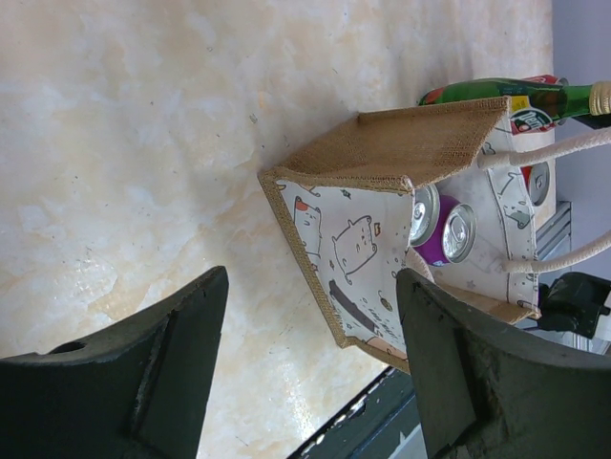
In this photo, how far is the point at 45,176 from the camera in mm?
233

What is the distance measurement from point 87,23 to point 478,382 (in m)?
0.290

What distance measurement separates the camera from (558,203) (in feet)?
2.607

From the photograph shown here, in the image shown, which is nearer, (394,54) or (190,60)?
(190,60)

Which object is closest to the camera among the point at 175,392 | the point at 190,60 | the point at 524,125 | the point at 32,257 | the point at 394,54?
the point at 175,392

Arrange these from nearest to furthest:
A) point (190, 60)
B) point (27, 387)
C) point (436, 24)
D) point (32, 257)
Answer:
point (27, 387), point (32, 257), point (190, 60), point (436, 24)

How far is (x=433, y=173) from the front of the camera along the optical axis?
24.0 cm

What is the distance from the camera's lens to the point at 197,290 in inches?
4.56

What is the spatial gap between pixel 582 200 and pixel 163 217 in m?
0.842

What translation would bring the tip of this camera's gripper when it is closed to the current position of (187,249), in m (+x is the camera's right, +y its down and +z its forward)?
(-0.099, -0.004, 0.147)

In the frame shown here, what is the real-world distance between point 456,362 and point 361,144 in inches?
10.72

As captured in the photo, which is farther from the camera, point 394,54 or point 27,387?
point 394,54

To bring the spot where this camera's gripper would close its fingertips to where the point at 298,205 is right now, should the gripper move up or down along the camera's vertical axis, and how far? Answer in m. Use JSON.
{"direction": "up", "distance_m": 0.041}

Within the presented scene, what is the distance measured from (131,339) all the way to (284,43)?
0.309 meters

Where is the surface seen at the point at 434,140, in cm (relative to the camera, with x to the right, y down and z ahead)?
(9.5, -6.9, 28.4)

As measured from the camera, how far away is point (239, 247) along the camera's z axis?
325 millimetres

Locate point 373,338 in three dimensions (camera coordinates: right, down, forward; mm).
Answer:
(59, 101, 348)

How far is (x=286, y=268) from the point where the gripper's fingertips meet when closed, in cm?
21.2

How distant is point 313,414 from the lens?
40.9 cm

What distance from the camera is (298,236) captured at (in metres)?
0.349

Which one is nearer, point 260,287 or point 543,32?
point 260,287

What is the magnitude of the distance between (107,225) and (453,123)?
0.267 meters

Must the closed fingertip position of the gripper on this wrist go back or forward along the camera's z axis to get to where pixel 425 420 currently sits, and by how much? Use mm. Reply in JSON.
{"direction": "back", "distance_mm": 38}

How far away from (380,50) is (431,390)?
37.7cm

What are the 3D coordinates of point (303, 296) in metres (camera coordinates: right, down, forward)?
(-0.007, 0.067, 0.377)

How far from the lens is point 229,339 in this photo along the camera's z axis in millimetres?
331

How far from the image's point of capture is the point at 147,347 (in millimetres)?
79
